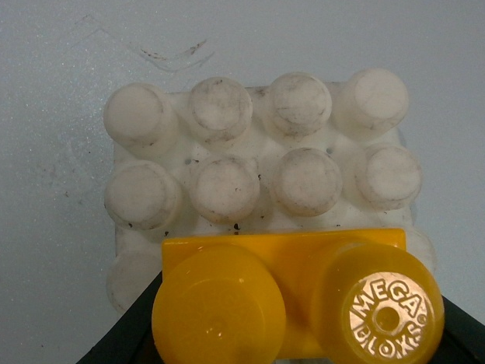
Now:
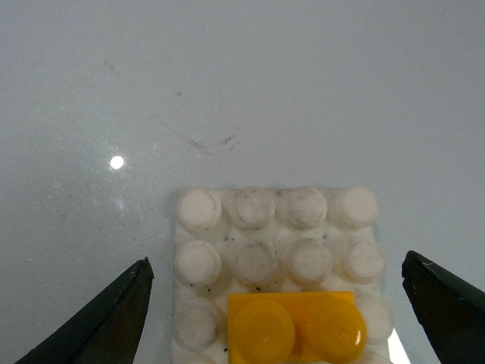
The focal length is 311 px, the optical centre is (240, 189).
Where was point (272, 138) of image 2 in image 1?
[250, 24]
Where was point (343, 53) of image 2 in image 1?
out of view
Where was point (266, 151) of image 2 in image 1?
[241, 42]
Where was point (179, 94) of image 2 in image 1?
out of view
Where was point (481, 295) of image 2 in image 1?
on the gripper
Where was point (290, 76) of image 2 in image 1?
out of view
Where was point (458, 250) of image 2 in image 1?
out of view
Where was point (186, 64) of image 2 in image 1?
out of view
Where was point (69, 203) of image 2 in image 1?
out of view
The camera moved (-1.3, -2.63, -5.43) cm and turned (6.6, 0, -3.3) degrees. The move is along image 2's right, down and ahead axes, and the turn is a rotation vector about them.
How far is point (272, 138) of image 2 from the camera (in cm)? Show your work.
Match in image 1: (250, 24)
Lens distortion: small
Corrected for the turn = (250, 24) rotated by (-6.6, 0, 3.3) degrees = (257, 68)
Disparity in y = 68 - 138 = -70 px
Pixels from centre = 68 - 189 = -121 px
Depth = (focal length · move down - pixels from centre · move ahead) / disparity = (311 · (-2.63) - (-121) · (-5.43)) / (-70) = (-817.93 - 657.03) / (-70) = -1474.96 / (-70) = 21.1 cm
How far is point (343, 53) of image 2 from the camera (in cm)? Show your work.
Match in image 1: out of view, so can't triangulate
Depth by eye ≈ 23.5 cm
